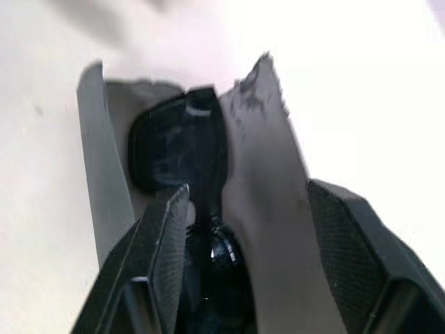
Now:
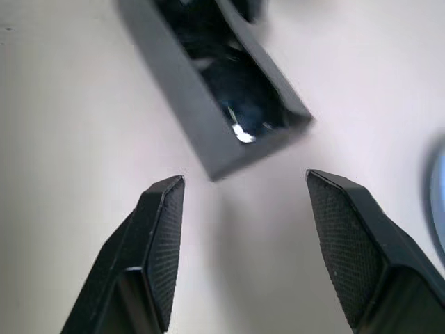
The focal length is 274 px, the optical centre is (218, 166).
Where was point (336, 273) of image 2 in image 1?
on the gripper
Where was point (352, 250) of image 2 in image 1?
on the gripper
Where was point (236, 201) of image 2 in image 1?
out of view
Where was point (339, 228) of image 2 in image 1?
on the gripper
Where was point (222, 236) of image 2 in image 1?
out of view
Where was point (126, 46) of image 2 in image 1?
[72, 153]
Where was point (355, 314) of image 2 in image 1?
on the gripper
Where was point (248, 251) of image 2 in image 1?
out of view
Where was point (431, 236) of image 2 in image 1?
out of view
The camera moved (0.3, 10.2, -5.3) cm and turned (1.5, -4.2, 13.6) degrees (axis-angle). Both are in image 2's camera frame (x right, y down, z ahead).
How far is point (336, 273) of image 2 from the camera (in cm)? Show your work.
Match in image 1: it moves with the camera, so can't triangulate
Estimated depth: about 7.7 cm
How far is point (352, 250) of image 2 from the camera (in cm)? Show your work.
Match in image 1: it moves with the camera, so can't triangulate
Estimated depth: about 6.8 cm
